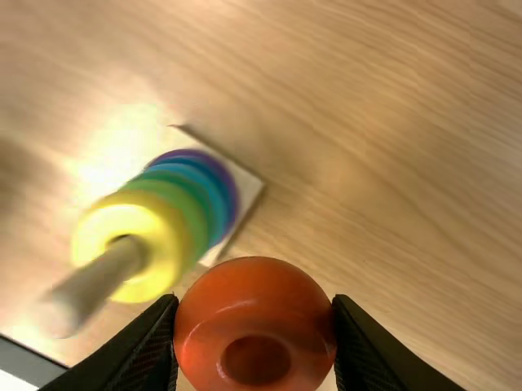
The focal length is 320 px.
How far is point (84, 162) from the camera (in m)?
0.26
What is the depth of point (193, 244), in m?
0.15
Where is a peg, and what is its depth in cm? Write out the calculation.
Pixel: (101, 280)
Edges: (76, 270), (105, 301)
Apparent size = √((105 - 76)² + (301 - 270)²) = 42 px
Real size ≈ 1.4 cm
Distance = focal length · real size / apparent size = 320 · 1.4 / 42 = 10.7 cm
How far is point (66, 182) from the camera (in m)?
0.27
